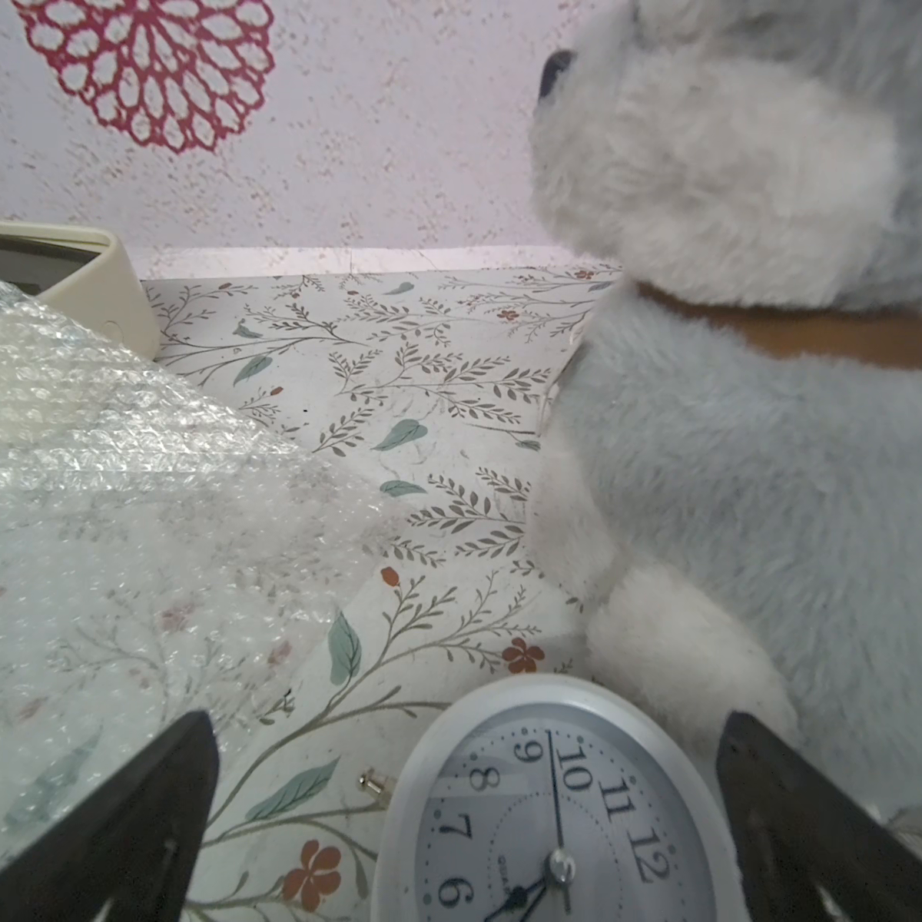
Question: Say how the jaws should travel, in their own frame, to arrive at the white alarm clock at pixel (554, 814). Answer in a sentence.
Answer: Go 21 millimeters to the right, 45 millimeters down and 15 millimeters forward.

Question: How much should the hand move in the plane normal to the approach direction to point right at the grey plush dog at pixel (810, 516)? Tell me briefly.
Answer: It's 75 millimeters to the right and 24 millimeters up.

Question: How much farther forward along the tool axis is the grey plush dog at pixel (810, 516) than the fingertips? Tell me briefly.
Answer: 35 millimeters forward.

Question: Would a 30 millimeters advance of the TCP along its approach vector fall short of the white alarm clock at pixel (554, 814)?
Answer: No.

